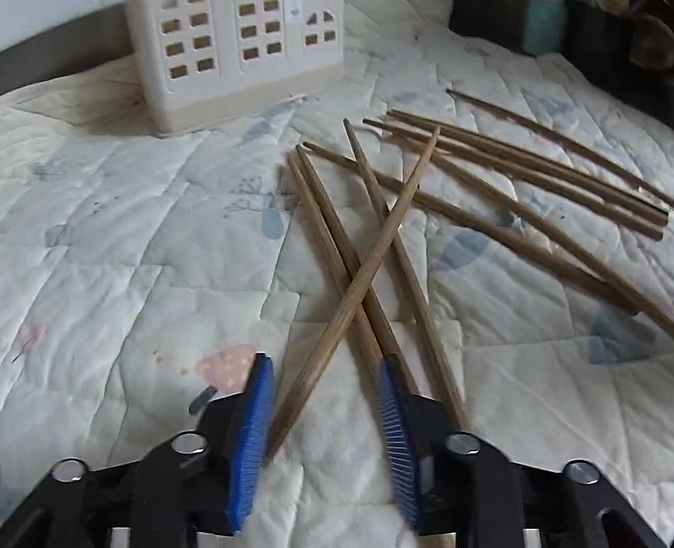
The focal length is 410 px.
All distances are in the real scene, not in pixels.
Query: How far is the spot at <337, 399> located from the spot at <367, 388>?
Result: approximately 12 mm
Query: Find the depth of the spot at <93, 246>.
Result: approximately 211 mm
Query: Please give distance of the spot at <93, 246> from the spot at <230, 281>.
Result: approximately 97 mm
